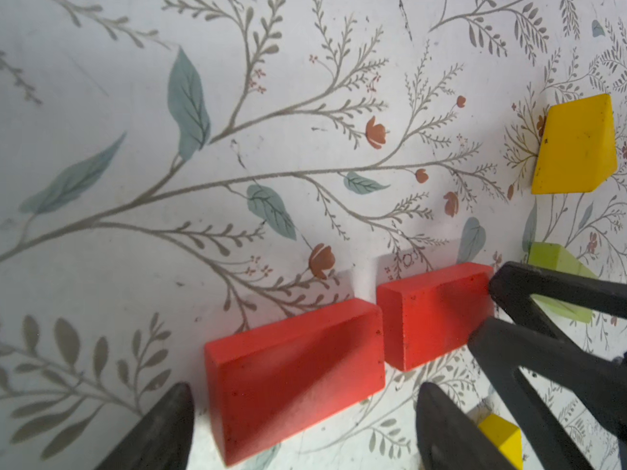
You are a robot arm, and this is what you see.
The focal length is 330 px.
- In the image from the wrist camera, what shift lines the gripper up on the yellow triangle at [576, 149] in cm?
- right 14.5 centimetres, up 3.9 centimetres
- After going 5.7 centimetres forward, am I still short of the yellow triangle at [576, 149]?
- yes
